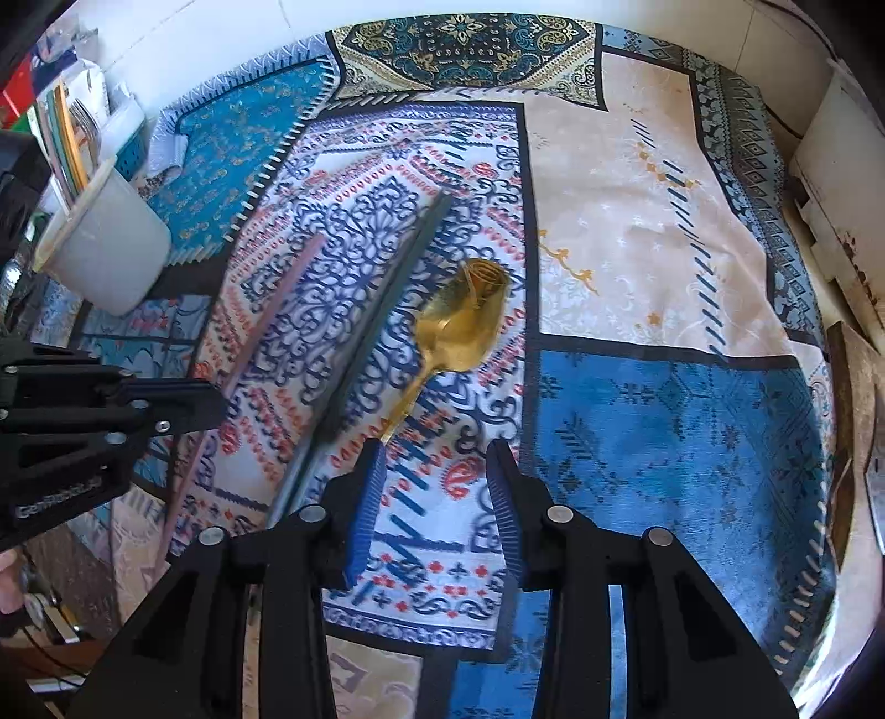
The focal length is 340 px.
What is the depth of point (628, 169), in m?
0.167
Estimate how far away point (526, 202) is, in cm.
16.1
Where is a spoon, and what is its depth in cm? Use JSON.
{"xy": [456, 331], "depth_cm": 13.2}
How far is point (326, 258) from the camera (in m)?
0.164
